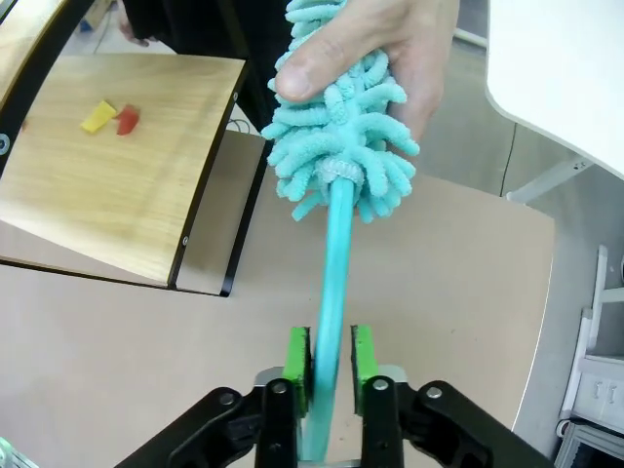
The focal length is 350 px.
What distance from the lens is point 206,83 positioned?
27.5 cm

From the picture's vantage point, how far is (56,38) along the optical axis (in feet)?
0.288

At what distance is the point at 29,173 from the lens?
0.887 feet

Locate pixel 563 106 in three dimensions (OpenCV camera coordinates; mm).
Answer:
(414, -221, 440)

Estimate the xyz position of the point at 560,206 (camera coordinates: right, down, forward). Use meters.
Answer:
(1.116, -0.159, 1.290)

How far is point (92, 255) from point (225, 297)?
0.588 ft

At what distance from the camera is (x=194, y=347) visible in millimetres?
395

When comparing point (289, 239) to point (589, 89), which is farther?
point (589, 89)

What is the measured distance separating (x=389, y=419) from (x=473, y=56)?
71.19 inches

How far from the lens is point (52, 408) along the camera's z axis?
384 millimetres

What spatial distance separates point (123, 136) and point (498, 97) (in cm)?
49.3

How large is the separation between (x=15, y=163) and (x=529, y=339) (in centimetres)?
64.2

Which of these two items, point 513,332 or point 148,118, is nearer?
point 148,118

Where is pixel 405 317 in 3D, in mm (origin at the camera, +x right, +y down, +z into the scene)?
(110, 87, 392)

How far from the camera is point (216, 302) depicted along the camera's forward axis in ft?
1.323

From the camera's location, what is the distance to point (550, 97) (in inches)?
17.42

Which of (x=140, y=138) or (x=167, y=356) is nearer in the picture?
(x=140, y=138)

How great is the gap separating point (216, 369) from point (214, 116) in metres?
0.282

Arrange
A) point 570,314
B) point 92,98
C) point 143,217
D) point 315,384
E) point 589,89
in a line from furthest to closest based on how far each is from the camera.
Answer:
point 570,314 > point 589,89 > point 92,98 > point 143,217 > point 315,384

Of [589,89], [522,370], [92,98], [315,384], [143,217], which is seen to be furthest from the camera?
[589,89]

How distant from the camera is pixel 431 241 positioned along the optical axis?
1.331 ft

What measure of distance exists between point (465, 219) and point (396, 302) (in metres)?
0.136

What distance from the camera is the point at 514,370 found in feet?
1.229
